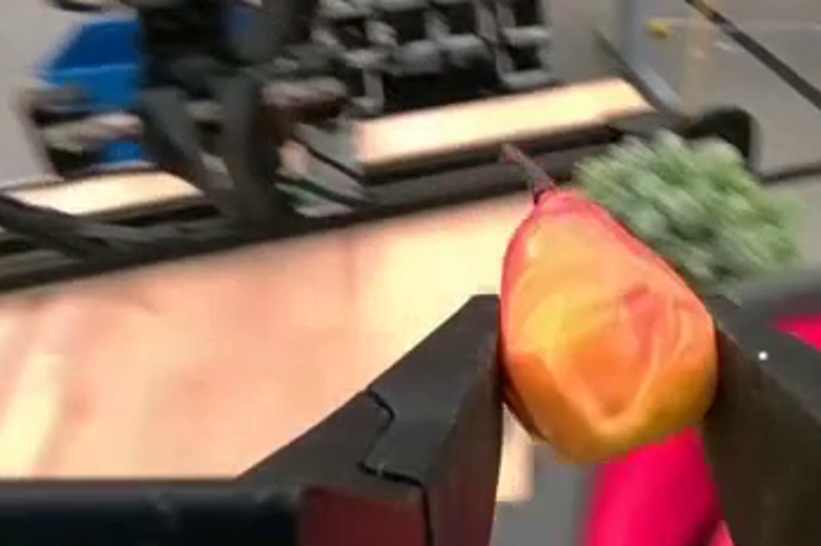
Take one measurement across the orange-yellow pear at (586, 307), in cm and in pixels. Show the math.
Physical size ≈ 2.5 cm
Edges: (503, 304), (707, 312)
Apparent size = √((707 - 503)² + (312 - 304)²) = 204 px
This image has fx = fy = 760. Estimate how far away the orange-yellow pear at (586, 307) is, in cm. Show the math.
Depth = focal length · physical size / apparent size = 760 · 2.5 / 204 = 9.3 cm
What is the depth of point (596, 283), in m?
0.093
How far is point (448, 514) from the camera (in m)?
0.066
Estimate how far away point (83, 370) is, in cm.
54.0
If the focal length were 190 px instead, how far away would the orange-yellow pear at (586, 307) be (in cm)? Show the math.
Depth = focal length · physical size / apparent size = 190 · 2.5 / 204 = 2.3 cm
